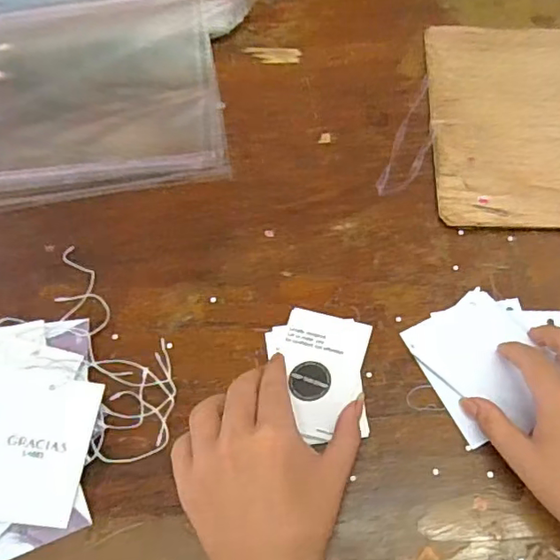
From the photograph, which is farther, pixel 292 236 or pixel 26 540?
pixel 292 236

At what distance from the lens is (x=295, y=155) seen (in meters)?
0.510

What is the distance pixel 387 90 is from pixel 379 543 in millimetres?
404

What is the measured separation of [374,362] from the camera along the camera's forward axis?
39.6 centimetres

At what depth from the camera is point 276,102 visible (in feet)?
1.787

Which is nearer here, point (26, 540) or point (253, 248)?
point (26, 540)

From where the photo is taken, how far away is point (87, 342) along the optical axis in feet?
1.410

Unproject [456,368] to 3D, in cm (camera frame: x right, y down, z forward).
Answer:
(12.9, 6.4, 37.8)

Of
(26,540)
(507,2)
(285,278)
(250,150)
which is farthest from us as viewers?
(507,2)

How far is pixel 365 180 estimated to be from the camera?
18.97 inches

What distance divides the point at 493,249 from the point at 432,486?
197 mm

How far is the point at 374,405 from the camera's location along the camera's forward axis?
379 mm

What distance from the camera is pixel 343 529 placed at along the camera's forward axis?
34.1cm

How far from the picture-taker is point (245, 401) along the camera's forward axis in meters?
0.340

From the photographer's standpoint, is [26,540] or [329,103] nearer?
[26,540]

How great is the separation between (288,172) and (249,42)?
164 millimetres

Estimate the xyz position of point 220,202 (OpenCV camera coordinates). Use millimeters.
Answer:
(-45, -64, 489)

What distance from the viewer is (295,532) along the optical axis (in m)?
0.298

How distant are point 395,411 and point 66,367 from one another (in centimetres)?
23.0

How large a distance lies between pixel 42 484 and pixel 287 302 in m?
0.199

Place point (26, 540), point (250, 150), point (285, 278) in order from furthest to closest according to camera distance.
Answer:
point (250, 150)
point (285, 278)
point (26, 540)

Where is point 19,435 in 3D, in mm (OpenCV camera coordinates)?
(-161, 101, 381)

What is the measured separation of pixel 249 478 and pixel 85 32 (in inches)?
18.32
